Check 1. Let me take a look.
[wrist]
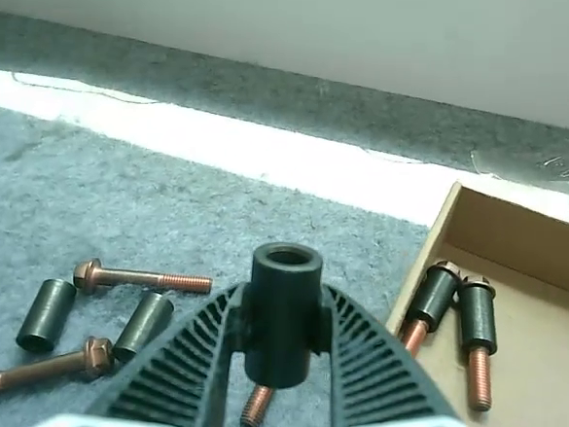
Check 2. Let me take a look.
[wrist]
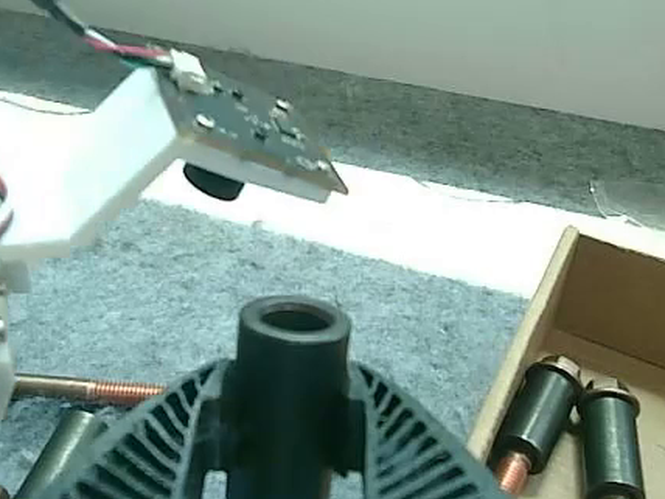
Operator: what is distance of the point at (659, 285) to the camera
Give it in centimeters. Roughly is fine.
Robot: 26
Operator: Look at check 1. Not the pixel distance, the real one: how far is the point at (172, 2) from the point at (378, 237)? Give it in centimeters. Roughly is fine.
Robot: 35
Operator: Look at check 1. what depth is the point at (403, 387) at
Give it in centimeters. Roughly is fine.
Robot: 8
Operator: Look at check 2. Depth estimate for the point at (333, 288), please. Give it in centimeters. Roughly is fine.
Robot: 31
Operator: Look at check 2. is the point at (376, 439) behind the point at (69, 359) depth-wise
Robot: No.
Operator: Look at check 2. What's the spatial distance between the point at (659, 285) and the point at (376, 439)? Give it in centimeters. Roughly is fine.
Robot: 20
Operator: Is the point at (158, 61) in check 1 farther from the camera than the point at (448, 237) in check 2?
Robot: Yes.
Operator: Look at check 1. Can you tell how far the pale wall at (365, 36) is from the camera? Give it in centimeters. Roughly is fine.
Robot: 43
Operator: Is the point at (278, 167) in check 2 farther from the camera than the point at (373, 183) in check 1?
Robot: No.
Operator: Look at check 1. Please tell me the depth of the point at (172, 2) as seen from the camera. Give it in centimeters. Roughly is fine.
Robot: 47
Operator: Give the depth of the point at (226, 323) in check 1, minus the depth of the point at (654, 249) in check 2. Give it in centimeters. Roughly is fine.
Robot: -24
